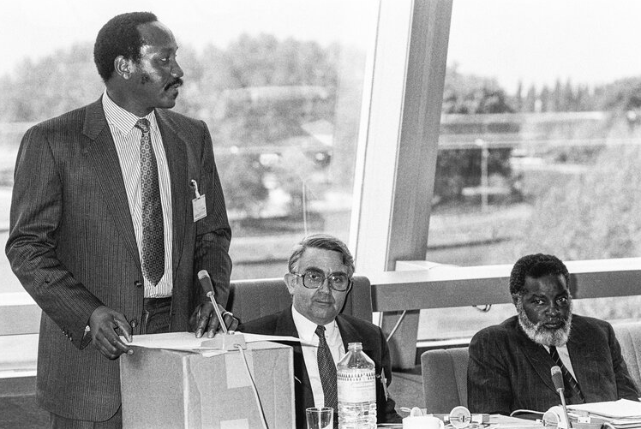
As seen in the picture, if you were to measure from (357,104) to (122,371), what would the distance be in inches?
296

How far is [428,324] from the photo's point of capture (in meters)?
13.1

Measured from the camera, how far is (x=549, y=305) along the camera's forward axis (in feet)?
22.4

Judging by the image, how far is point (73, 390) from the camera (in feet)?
15.9

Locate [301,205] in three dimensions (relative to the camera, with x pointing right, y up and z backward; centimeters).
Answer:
(-12, 6, -1187)

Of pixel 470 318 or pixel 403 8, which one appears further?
pixel 470 318

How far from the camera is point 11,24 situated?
10224 mm

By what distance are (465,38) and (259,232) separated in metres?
1.74

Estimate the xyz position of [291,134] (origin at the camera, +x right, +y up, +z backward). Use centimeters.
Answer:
(-17, 48, -1166)

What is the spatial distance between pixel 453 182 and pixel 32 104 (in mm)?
3323

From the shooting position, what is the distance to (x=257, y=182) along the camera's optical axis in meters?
11.6

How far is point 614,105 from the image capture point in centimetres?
1332

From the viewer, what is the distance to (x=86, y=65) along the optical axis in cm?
1051

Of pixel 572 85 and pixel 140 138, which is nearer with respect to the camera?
pixel 140 138

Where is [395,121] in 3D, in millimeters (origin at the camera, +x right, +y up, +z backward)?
(432, 538, -11250)

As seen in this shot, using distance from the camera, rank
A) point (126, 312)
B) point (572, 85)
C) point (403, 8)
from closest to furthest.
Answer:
point (126, 312)
point (403, 8)
point (572, 85)

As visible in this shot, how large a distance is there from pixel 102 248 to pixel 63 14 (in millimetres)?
5637

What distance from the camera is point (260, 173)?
458 inches

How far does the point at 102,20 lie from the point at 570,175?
4.16m

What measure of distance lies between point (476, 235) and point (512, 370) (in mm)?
6239

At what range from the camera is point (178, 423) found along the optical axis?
3793 mm

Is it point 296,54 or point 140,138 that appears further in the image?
point 296,54

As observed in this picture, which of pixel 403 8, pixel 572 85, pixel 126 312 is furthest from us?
pixel 572 85
